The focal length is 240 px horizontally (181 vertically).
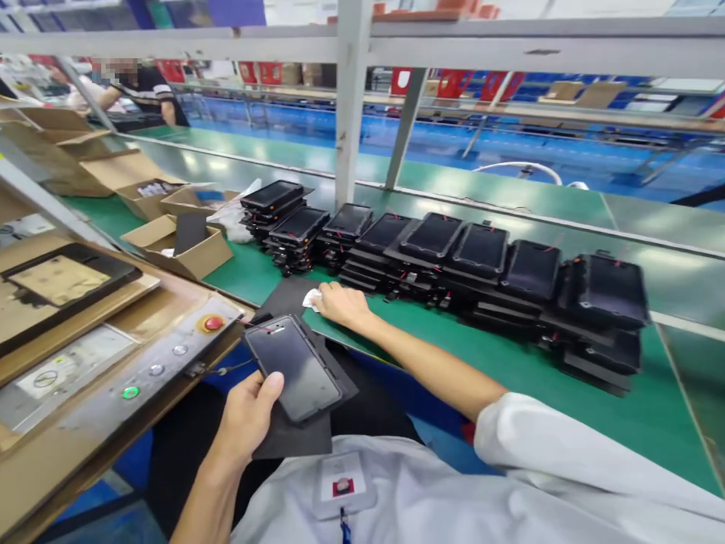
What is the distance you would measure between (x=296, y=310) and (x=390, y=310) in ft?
0.739

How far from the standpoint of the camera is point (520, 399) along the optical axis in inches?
12.82

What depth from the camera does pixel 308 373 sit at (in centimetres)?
30.2

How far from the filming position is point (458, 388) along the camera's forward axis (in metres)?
0.353

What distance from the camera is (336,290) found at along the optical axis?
1.657ft

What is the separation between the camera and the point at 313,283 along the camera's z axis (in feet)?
2.032

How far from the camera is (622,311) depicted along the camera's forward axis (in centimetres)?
41.2

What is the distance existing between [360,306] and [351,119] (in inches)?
19.22

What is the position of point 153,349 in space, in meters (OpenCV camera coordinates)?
(-0.358, 0.177, 0.360)

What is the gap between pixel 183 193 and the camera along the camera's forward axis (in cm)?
68.1

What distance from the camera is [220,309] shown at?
446mm

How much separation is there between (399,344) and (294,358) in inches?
7.15

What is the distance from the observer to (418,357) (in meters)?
0.391

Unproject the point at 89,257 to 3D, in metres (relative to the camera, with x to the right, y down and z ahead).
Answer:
(-0.533, -0.037, 0.385)

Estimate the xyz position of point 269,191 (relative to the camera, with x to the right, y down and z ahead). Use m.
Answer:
(-0.230, -0.262, 0.548)
